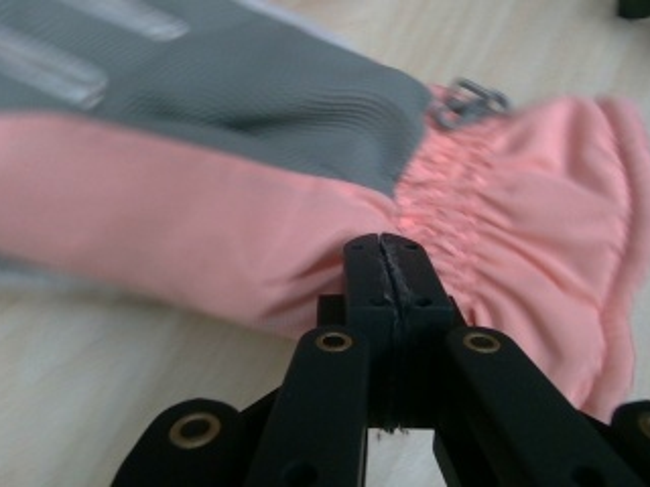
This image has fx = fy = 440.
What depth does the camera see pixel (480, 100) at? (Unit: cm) 17.0 centimetres
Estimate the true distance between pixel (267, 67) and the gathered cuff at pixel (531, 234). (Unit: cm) 10.7 centimetres
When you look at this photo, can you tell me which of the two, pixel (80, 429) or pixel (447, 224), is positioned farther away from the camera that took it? Pixel (447, 224)
